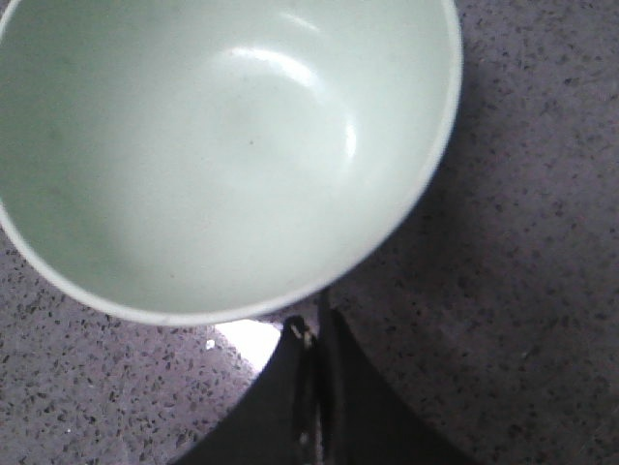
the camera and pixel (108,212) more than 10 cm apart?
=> yes
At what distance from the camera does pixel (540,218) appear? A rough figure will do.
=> ~16 cm
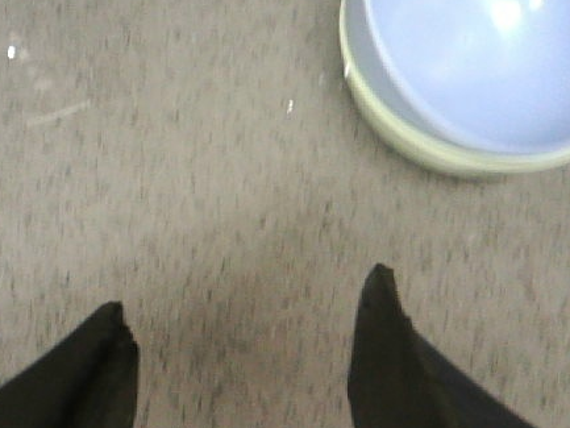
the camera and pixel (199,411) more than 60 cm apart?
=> no
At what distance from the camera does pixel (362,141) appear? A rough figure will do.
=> ~33 cm
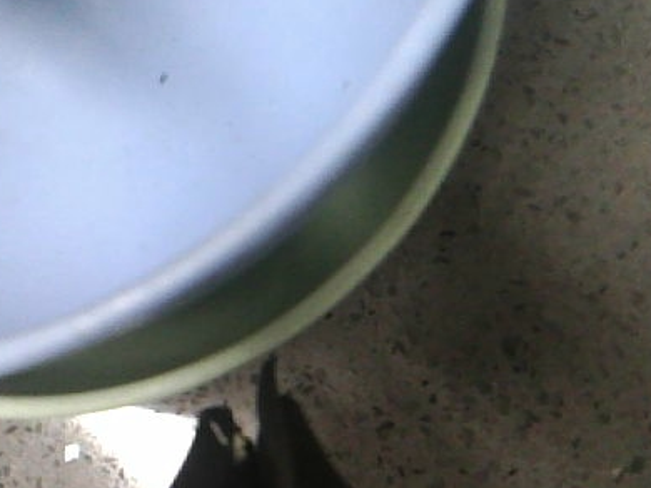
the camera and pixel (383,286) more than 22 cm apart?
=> no
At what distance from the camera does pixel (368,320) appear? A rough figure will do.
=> ~17 cm
